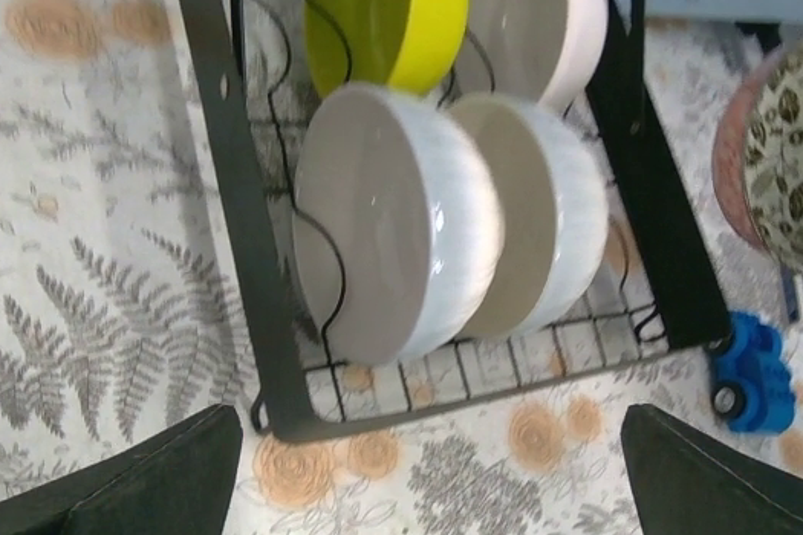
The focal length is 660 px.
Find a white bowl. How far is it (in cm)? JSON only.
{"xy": [395, 179], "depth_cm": 25.0}
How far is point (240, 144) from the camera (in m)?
0.276
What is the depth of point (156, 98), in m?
0.327
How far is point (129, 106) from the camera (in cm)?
31.8
